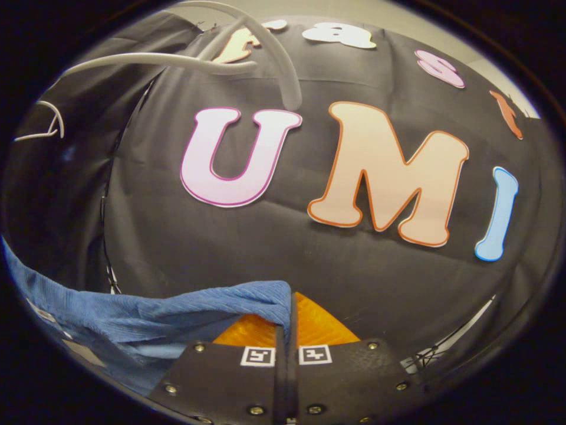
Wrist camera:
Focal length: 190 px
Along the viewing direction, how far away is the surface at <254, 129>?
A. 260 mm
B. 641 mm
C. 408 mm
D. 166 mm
C.
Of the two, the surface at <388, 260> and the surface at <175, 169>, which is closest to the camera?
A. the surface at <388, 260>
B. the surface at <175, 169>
A.
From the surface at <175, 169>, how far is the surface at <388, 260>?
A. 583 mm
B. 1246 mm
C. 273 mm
A.
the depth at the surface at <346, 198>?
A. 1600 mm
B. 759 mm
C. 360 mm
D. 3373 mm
C.
